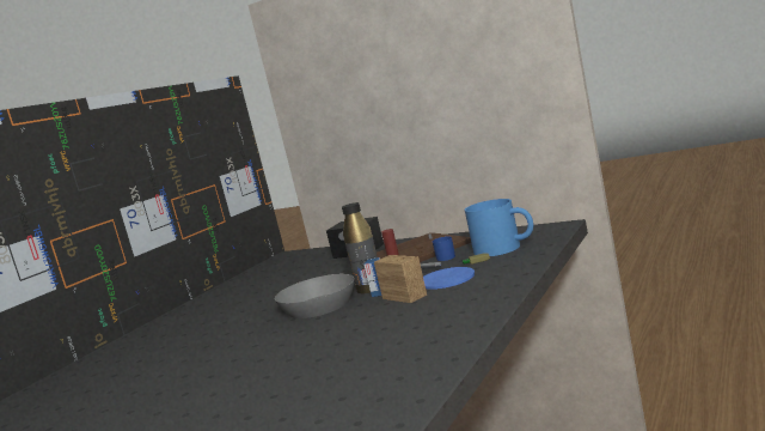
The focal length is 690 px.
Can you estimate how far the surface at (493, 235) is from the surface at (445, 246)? 9.2 centimetres
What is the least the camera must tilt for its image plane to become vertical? 10°
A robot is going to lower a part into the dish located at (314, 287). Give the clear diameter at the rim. 13.2 centimetres
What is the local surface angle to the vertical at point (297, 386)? 90°
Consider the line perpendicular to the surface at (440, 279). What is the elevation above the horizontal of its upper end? 89°
